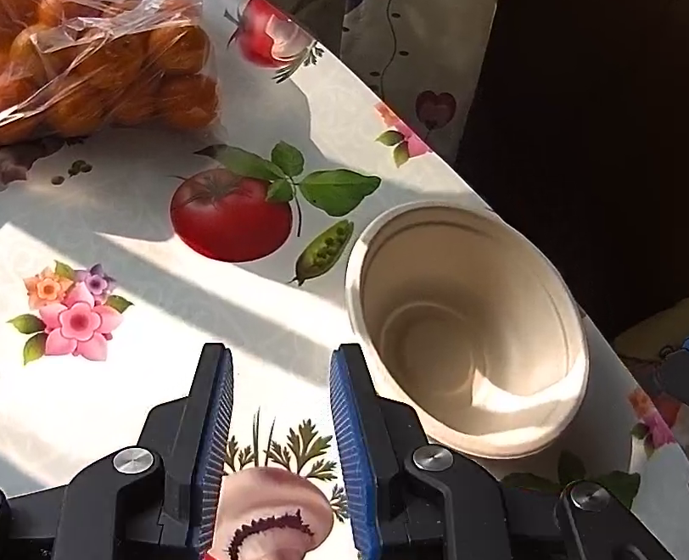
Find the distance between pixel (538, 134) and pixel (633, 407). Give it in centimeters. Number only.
71.7
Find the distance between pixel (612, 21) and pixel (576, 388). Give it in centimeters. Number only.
75.1
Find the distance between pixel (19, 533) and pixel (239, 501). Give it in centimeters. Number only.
15.2
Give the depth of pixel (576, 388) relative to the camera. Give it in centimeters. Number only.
22.8
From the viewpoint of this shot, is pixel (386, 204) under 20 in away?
Yes.
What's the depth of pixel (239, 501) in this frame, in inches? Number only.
8.0
